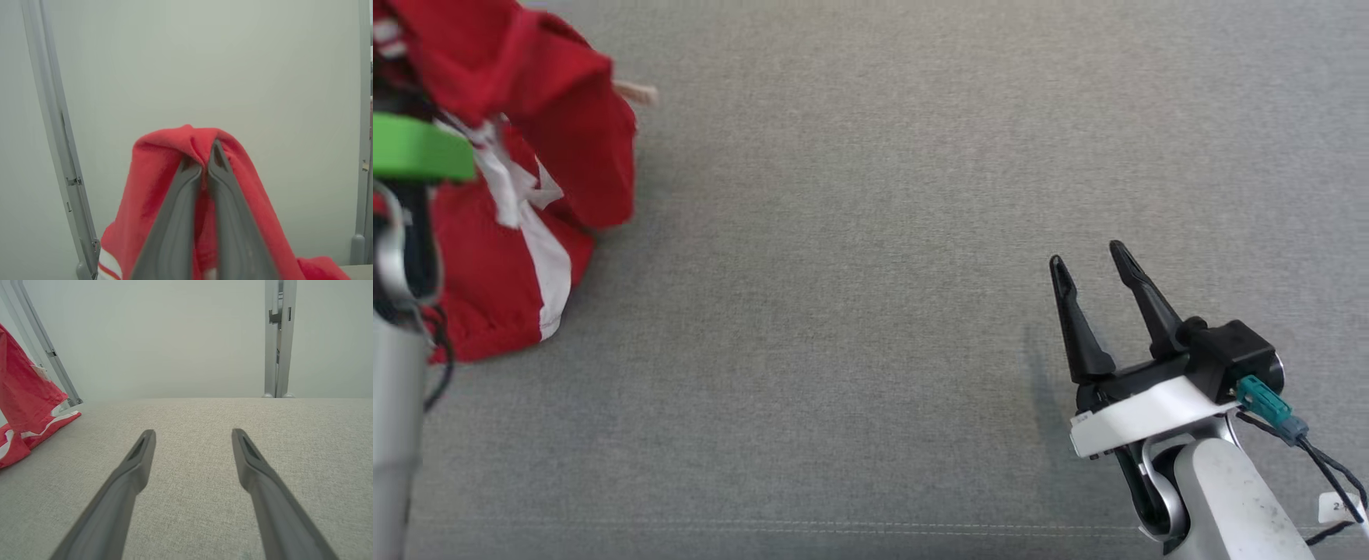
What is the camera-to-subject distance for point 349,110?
52.3 centimetres

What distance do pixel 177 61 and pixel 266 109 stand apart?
316 mm

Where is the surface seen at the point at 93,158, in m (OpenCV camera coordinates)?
(-0.348, 0.070, 0.723)

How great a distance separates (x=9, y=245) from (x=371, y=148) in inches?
45.08

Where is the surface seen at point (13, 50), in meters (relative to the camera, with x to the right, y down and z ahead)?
(-0.482, -0.248, 0.514)

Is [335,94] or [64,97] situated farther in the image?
[64,97]

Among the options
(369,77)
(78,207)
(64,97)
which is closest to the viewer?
(369,77)

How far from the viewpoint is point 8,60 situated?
516 millimetres

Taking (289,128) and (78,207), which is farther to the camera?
(78,207)

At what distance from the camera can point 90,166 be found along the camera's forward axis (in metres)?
0.733

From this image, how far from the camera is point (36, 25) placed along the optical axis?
55.5 cm

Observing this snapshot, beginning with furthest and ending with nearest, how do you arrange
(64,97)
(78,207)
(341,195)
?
(78,207), (64,97), (341,195)

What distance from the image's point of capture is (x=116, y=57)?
24.54 inches

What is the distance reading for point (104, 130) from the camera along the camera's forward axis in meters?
0.691

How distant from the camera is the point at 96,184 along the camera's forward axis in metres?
0.744

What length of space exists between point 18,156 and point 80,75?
1.037ft

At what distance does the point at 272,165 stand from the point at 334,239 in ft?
1.110

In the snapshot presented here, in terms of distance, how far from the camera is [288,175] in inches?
23.50

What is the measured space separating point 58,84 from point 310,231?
99.3cm

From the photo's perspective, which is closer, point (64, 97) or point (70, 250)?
point (70, 250)

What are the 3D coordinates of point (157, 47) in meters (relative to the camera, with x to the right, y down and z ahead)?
(-0.091, -0.293, 0.592)

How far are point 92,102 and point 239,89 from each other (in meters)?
0.508

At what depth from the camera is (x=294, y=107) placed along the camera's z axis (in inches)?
21.79
